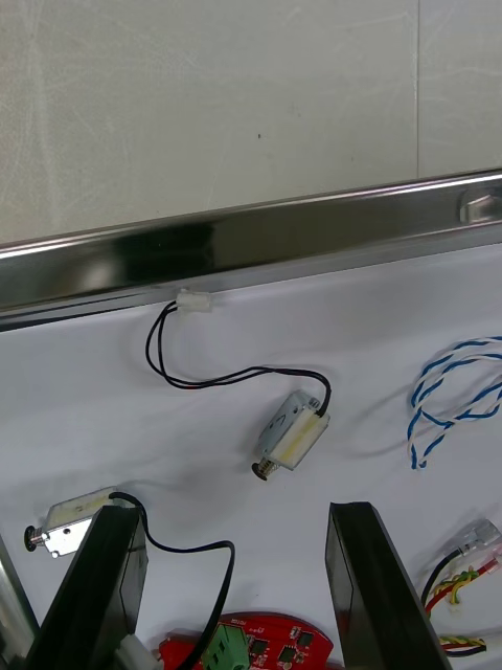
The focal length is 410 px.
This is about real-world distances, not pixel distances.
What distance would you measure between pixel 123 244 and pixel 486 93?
10.8 cm

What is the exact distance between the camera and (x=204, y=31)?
95 mm

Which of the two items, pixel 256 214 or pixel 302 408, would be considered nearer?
pixel 256 214

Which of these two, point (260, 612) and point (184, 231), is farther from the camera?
point (260, 612)

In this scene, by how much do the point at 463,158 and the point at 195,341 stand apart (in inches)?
3.64

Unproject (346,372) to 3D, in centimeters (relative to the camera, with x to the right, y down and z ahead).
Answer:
(3.3, 1.5, 12.8)

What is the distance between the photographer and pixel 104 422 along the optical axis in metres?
0.12

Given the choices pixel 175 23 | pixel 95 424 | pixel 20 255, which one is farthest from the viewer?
pixel 95 424

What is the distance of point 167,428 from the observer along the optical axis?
0.12m

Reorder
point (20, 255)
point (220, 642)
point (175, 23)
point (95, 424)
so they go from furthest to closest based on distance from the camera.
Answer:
1. point (220, 642)
2. point (95, 424)
3. point (175, 23)
4. point (20, 255)

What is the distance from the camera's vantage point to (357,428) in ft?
0.44

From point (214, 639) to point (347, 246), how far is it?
147mm

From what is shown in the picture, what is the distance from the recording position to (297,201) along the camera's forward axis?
0.263 ft

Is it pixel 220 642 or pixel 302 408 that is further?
pixel 220 642

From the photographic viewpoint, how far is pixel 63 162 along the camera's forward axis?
98 mm

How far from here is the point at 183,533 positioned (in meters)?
0.14

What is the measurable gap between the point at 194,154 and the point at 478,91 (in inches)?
3.16

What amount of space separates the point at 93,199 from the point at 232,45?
0.163ft

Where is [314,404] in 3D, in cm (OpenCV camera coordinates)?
(2.2, 2.4, 12.5)

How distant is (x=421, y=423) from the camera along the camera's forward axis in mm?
140

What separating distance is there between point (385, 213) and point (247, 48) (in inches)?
2.11

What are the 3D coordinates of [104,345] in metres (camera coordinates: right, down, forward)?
(-0.037, 0.006, 0.110)

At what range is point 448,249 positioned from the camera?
0.12m
